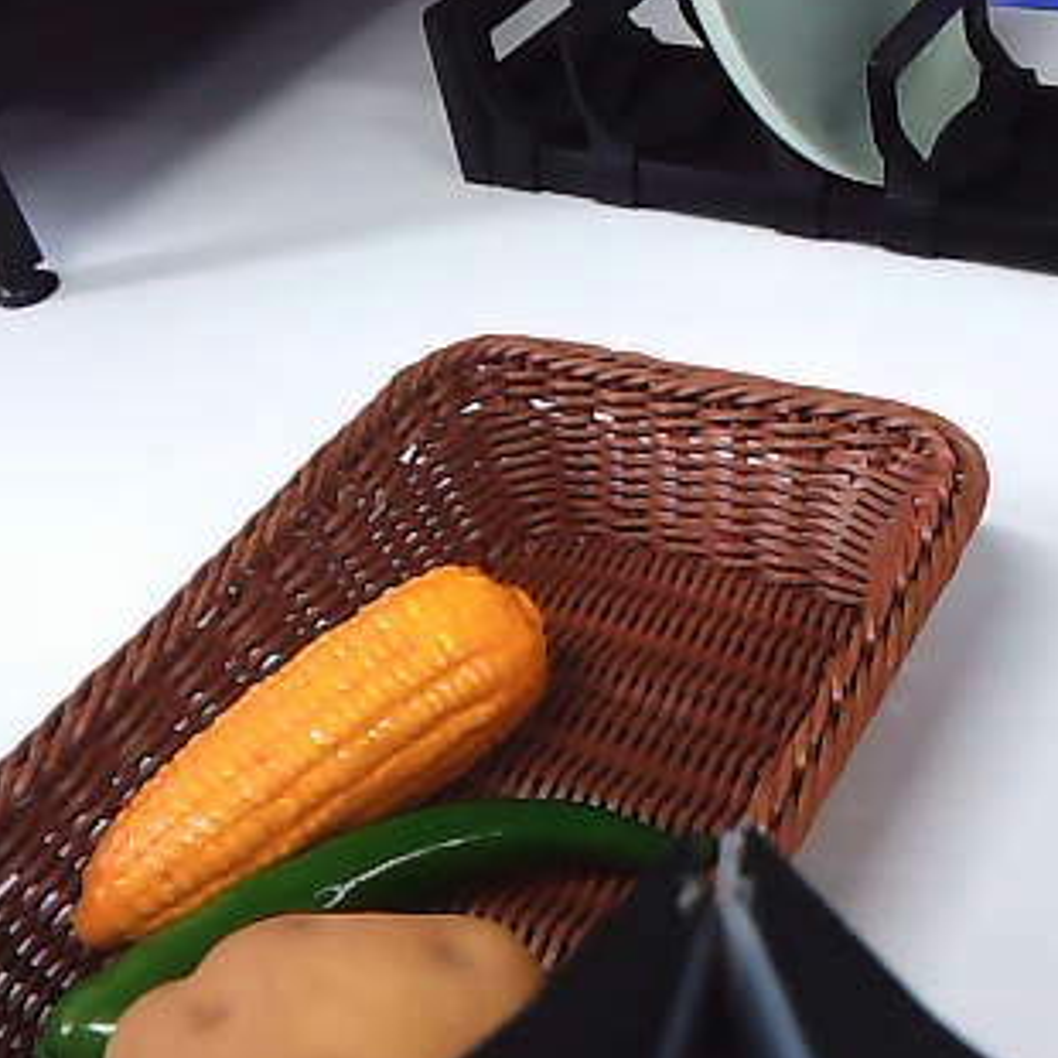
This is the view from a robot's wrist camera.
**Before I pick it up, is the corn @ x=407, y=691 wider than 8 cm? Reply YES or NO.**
NO

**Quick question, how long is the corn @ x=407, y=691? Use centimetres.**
13.5 cm

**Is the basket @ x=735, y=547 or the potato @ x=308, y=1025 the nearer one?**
the potato

